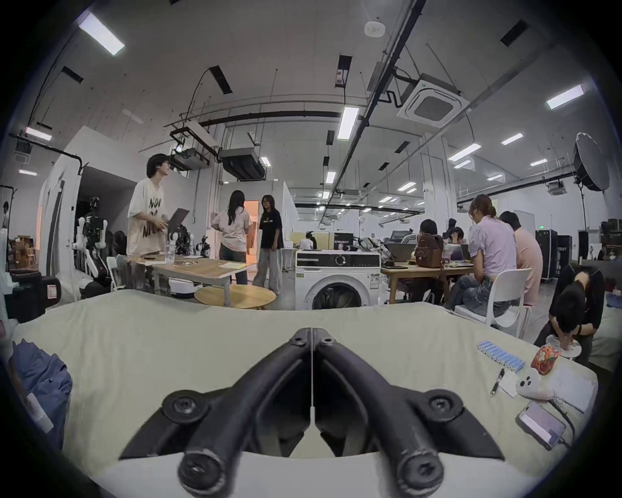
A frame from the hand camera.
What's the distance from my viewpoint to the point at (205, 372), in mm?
about 341 millimetres
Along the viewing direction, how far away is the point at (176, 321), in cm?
about 58.7 centimetres
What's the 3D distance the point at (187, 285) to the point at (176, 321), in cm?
about 223.2 centimetres
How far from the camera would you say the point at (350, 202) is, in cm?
about 830.9 centimetres
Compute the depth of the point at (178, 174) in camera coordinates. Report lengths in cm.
about 454.7 centimetres
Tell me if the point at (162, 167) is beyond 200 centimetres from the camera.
nope
